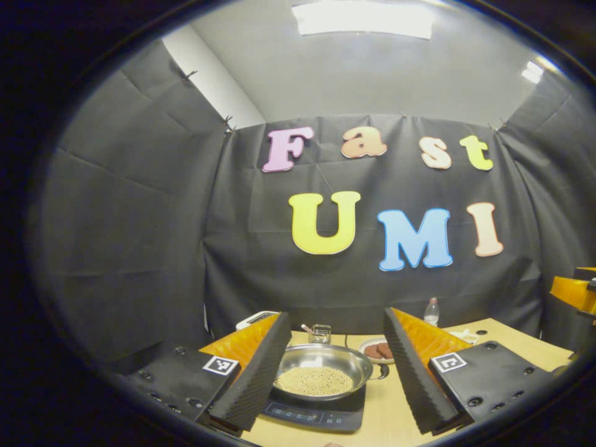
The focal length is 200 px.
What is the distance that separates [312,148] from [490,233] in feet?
3.631

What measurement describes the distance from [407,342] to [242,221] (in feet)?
3.451

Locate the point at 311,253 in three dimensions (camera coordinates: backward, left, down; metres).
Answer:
(-0.920, -0.063, 0.160)

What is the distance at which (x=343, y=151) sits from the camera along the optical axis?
40.02 inches

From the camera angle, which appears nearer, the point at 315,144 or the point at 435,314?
the point at 435,314

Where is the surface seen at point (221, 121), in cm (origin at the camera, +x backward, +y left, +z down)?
(-128.3, 63.4, -89.2)

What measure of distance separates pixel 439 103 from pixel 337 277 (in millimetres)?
2617

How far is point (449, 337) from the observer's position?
66 mm

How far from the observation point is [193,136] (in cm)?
102.9

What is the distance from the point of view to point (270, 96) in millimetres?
2086

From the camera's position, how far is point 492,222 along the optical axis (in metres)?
0.615

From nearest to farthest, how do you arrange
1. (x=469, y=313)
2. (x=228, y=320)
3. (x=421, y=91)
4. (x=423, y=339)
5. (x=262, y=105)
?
(x=423, y=339)
(x=469, y=313)
(x=228, y=320)
(x=421, y=91)
(x=262, y=105)

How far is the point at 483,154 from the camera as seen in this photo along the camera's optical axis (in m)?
0.714

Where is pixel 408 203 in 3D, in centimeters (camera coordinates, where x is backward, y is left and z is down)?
(-84.3, -52.5, -11.5)

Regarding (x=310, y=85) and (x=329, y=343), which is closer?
(x=329, y=343)

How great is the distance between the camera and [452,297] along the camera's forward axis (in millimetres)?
623

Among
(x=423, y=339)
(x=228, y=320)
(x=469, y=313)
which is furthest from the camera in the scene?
(x=228, y=320)

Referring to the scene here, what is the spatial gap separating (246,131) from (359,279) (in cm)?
131.6

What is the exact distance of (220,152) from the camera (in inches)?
49.92

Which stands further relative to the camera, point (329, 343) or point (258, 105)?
point (258, 105)

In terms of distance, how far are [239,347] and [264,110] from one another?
2.979 metres

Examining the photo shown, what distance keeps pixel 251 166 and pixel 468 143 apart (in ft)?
4.443

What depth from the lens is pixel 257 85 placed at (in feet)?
6.260
